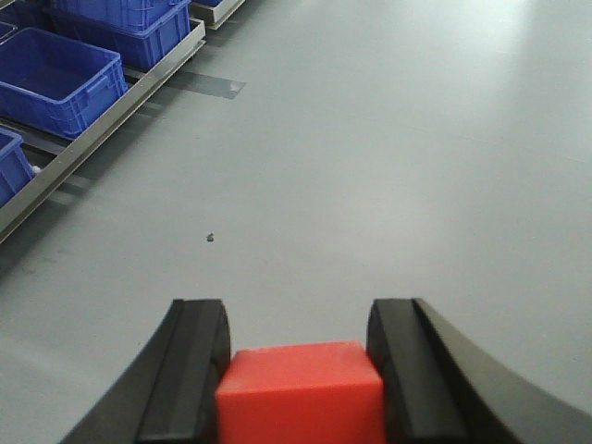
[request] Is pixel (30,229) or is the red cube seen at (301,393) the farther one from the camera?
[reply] Looks like pixel (30,229).
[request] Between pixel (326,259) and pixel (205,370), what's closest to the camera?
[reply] Should be pixel (205,370).
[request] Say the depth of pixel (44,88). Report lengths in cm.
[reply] Roughly 173 centimetres.
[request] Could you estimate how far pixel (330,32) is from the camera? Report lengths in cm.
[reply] Somewhere near 225 centimetres.
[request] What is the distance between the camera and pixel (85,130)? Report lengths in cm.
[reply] It's roughly 157 centimetres from the lens.
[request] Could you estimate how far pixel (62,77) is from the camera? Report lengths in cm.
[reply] It's about 177 centimetres away.
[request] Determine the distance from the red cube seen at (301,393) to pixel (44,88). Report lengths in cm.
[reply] That's roughly 194 centimetres.
